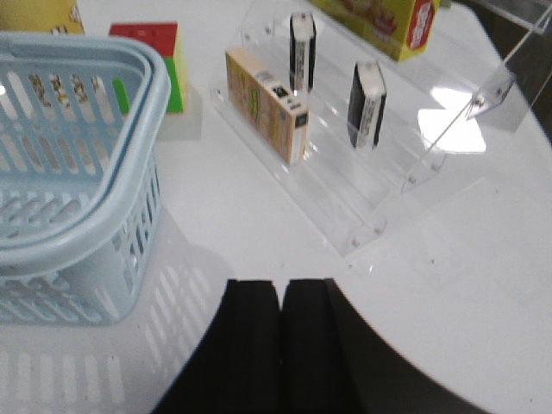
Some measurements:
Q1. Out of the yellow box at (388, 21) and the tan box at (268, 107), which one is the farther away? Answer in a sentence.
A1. Ranking the yellow box at (388, 21) and the tan box at (268, 107) by depth, the farther comes out as the tan box.

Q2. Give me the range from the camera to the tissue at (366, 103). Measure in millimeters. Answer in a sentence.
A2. The tissue at (366, 103) is at a depth of 400 mm.

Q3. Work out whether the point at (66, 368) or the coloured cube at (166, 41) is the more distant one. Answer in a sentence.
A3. In terms of distance to the camera, between the point at (66, 368) and the coloured cube at (166, 41) the larger belongs to the coloured cube at (166, 41).

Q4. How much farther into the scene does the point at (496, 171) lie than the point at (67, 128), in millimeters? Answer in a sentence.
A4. The depth gap between the point at (67, 128) and the farther point at (496, 171) is 112 mm.

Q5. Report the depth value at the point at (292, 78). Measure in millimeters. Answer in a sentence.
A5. From where the picture was taken, the point at (292, 78) is about 502 mm away.

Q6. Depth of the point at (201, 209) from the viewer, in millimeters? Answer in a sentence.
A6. From the viewpoint of this photo, the point at (201, 209) is 488 mm away.

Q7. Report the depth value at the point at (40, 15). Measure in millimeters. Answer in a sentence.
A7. The distance from the camera to the point at (40, 15) comes out to 482 mm.

